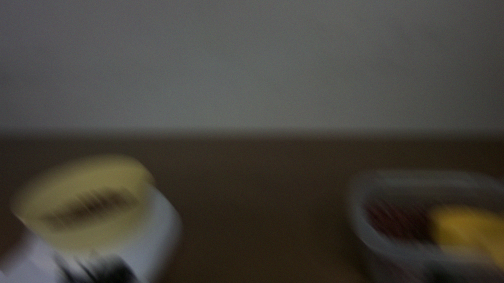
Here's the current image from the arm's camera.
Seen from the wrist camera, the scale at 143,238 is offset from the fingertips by 14 centimetres left.
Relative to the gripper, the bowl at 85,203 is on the left.
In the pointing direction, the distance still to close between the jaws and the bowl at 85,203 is 23 centimetres.
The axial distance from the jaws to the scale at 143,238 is 18 centimetres.
